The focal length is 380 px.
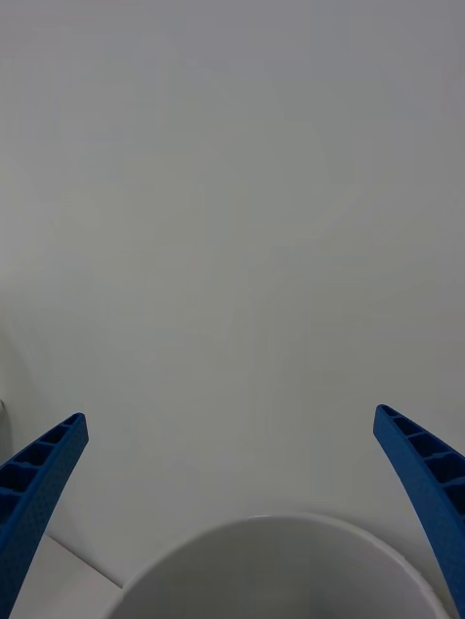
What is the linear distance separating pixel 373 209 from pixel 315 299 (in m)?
0.064

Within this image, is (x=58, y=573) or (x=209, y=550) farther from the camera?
(x=58, y=573)

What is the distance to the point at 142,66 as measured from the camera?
0.281 meters

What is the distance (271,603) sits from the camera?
28.7 cm

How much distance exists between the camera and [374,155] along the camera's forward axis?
200 millimetres

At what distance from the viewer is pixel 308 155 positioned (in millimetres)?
221

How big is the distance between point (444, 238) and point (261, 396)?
0.167m

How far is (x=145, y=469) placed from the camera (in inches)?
17.03

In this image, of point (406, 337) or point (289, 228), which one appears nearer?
point (406, 337)

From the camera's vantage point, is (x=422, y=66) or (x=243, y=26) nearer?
(x=422, y=66)

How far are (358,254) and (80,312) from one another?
333 millimetres

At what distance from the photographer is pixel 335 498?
274mm

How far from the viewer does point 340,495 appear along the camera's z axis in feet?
0.886

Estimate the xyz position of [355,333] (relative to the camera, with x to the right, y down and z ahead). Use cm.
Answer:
(7.4, 1.4, 23.2)

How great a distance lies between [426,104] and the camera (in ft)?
0.592

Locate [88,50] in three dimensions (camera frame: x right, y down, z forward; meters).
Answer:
(-0.121, -0.218, 0.318)

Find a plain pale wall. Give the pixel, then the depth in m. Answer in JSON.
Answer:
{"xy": [232, 190], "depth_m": 0.260}

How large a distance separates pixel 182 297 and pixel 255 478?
0.164 m
